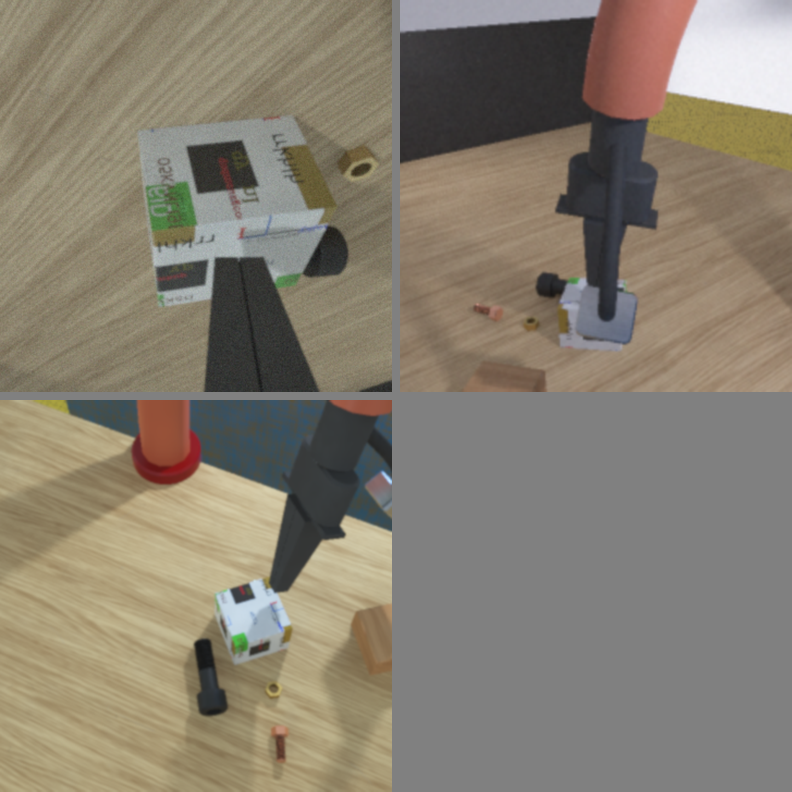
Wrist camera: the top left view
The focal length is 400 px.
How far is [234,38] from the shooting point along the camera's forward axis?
14.0cm

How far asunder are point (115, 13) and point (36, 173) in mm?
81

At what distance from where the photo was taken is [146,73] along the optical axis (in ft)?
0.474

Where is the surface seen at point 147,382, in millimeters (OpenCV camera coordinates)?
(-59, 226, 485)

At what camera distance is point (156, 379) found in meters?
0.480

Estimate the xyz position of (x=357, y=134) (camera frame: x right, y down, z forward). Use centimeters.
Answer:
(7.8, -3.0, 19.3)

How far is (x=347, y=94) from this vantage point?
171 mm

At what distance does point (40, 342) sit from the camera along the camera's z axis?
32.4 cm

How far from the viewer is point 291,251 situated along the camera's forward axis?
16.3cm

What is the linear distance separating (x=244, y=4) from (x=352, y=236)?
0.640 ft

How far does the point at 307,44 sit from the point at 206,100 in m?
0.043

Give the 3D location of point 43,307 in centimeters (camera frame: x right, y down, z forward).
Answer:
(-10.6, 7.7, 27.6)

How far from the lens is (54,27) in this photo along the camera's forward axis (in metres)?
0.125

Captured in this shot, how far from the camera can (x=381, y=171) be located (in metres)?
0.221

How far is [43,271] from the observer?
9.40 inches
